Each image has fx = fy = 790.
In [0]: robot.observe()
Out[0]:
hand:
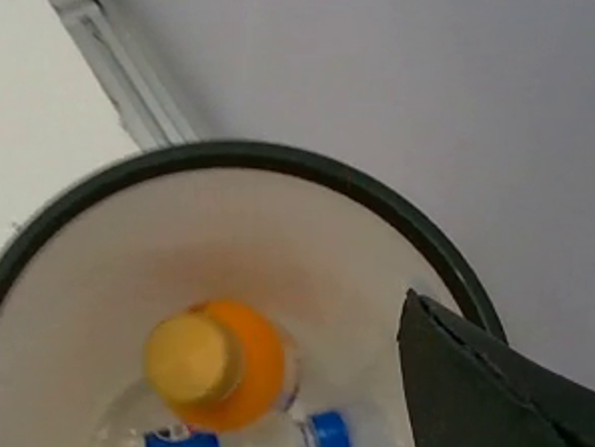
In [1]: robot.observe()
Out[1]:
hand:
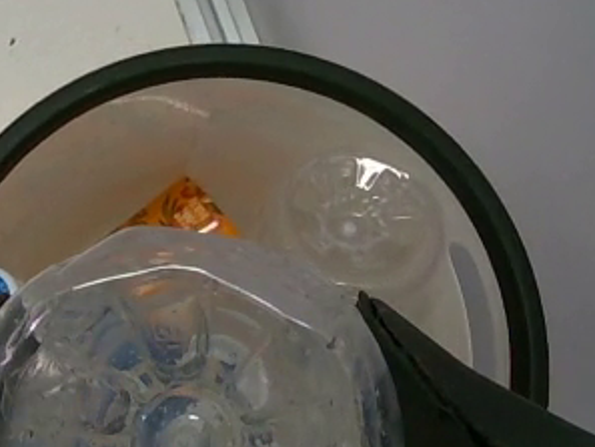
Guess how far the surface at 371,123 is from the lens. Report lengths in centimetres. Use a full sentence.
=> In this image, the depth of the surface at 371,123 is roughly 26.6cm.
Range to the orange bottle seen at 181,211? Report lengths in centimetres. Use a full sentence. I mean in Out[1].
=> From the lens, the orange bottle seen at 181,211 is about 32.8cm away.
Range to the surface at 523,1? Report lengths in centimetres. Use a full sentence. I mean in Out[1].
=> Looking through the camera, the surface at 523,1 is about 29.1cm away.
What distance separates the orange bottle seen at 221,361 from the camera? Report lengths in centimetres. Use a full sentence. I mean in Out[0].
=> The orange bottle seen at 221,361 sits 36.8cm from the camera.
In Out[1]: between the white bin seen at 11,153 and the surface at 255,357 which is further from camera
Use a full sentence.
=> Of the white bin seen at 11,153 and the surface at 255,357, the more distant from the viewpoint is the white bin seen at 11,153.
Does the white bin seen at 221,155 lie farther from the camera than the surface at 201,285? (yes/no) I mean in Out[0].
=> No.
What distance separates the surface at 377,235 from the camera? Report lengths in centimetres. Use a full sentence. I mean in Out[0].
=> Looking through the camera, the surface at 377,235 is about 32.1cm away.
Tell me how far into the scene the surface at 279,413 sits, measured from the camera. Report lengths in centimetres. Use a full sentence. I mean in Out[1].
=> In camera coordinates, the surface at 279,413 has a depth of 12.0cm.
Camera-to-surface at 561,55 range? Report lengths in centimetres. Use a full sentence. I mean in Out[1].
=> The surface at 561,55 appears at a camera distance of 28.3cm.
